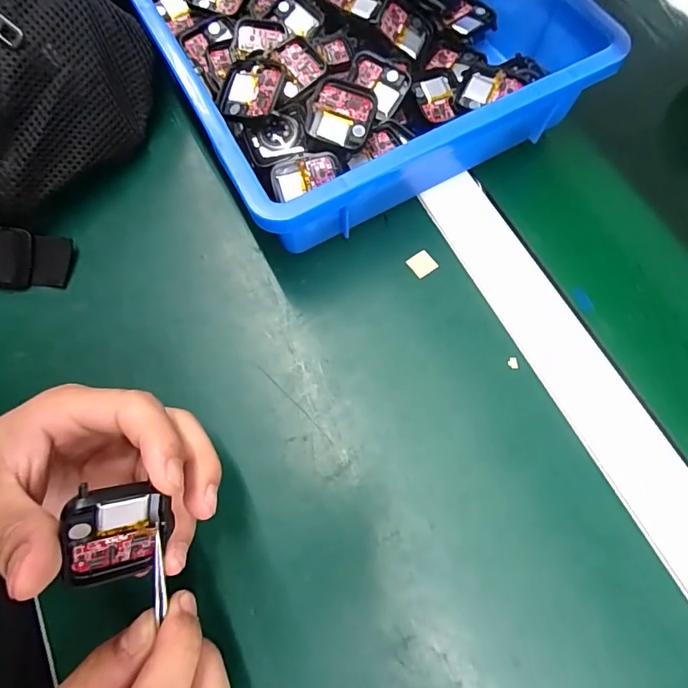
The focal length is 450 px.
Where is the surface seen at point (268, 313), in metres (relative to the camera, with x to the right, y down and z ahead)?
(-0.048, -0.020, 0.283)

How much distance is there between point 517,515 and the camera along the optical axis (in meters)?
0.24

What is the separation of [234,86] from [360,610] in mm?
308

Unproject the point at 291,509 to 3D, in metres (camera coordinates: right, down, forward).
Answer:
(-0.029, 0.091, 0.244)

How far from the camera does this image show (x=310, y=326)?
0.922ft

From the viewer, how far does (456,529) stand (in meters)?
0.24

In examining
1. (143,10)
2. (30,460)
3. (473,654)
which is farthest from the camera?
(143,10)

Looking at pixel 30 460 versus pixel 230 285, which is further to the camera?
pixel 230 285

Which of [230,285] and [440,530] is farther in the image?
[230,285]

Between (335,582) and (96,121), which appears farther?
(96,121)

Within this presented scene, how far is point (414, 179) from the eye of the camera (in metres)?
0.28

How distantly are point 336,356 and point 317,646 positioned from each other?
0.499 ft

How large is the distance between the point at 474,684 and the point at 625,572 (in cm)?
9.5

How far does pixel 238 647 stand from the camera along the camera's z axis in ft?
0.74

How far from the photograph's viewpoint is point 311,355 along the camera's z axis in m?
0.27

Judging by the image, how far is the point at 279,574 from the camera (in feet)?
0.77

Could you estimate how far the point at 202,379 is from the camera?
0.876ft

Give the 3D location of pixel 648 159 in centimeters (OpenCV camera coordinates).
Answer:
(54.8, -33.2, 80.2)

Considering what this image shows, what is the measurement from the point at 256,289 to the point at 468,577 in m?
0.20

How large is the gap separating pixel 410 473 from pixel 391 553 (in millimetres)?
42

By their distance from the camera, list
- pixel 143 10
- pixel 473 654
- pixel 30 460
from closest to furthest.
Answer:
pixel 30 460
pixel 473 654
pixel 143 10

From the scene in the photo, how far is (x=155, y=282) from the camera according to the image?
292 millimetres

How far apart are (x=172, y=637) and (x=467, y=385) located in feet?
0.62
